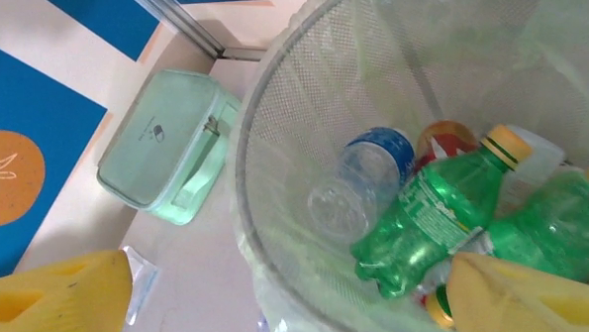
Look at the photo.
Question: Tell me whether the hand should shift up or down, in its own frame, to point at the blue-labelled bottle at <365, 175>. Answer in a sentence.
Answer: For pointing at the blue-labelled bottle at <365, 175>, the required vertical shift in the gripper frame is down.

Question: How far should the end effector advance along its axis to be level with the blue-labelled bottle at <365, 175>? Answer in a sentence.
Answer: The axial distance from the jaws to the blue-labelled bottle at <365, 175> is 20.9 cm.

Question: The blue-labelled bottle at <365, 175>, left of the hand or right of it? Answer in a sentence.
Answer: Measured against the claw, the blue-labelled bottle at <365, 175> lies right.

